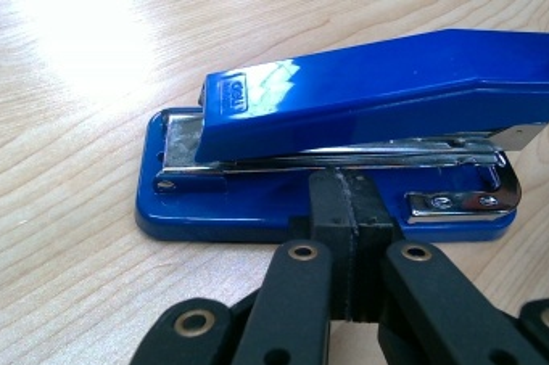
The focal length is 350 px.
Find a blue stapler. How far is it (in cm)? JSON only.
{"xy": [364, 137], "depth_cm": 9.5}
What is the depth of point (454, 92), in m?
0.09
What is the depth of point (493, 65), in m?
0.09
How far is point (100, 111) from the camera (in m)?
0.13
